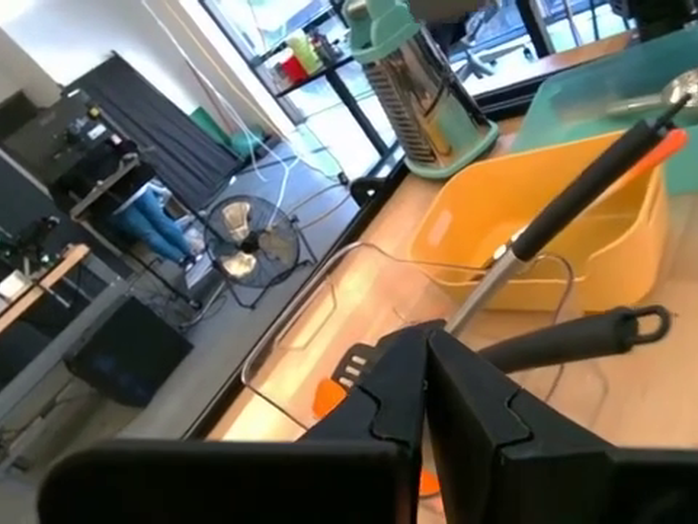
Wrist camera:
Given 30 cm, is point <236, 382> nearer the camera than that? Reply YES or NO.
NO
